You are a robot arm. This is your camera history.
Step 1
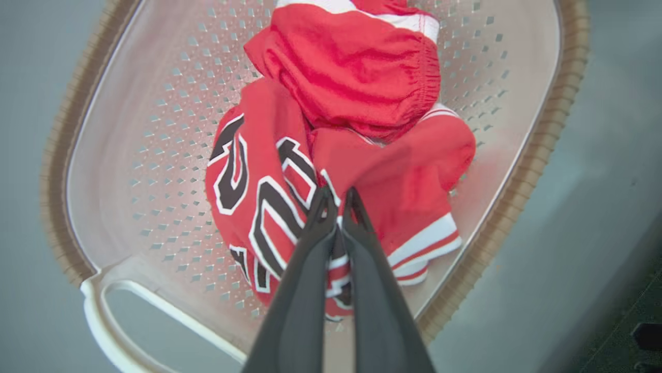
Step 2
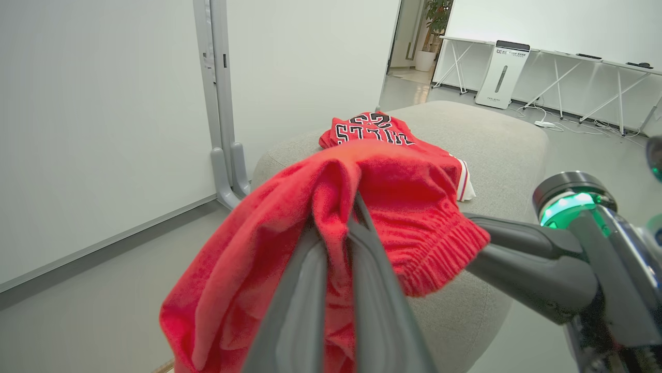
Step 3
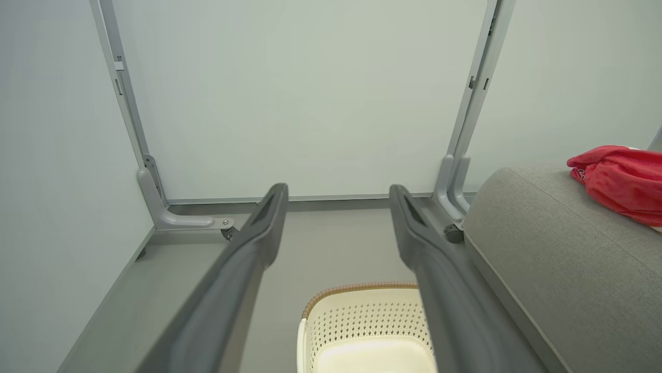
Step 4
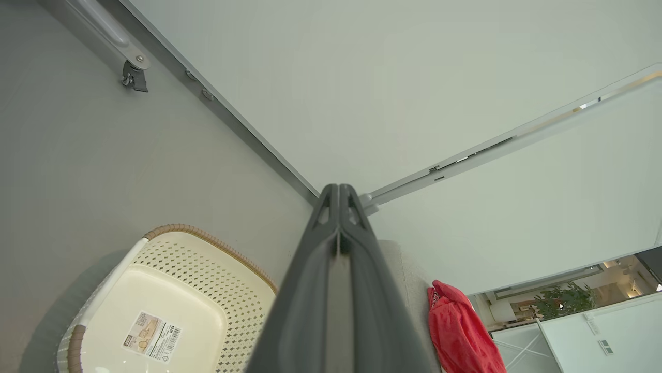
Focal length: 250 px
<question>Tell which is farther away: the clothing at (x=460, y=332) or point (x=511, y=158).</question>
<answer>point (x=511, y=158)</answer>
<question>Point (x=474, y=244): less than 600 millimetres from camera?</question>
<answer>no</answer>
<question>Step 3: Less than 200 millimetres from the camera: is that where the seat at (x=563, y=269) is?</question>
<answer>no</answer>
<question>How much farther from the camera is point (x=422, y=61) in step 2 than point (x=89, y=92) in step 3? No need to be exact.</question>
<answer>4012 millimetres</answer>
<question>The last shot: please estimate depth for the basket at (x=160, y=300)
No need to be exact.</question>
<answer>448 millimetres</answer>
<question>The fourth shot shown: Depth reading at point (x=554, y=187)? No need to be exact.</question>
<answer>881 millimetres</answer>
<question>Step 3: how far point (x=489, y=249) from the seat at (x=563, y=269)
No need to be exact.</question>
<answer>186 millimetres</answer>
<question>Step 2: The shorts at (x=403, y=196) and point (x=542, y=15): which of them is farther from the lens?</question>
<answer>point (x=542, y=15)</answer>
